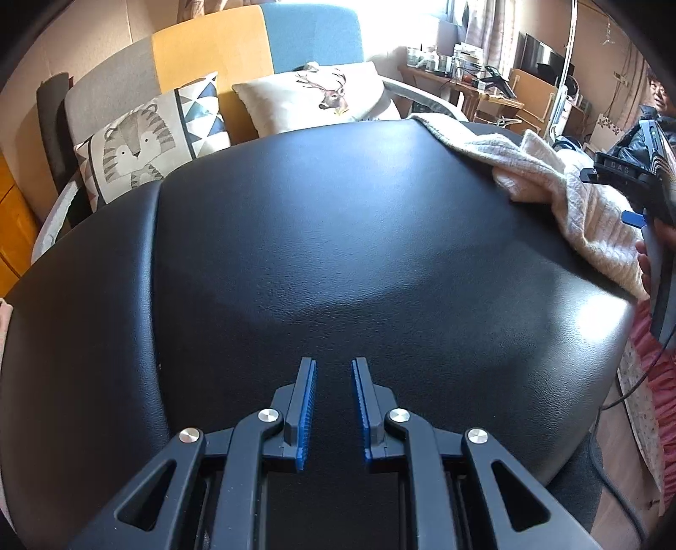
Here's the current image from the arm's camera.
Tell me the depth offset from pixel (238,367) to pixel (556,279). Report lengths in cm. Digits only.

3.4

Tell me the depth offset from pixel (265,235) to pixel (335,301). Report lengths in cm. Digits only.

-4.0

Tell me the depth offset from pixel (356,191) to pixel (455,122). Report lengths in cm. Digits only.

13.3

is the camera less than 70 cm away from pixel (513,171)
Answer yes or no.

yes

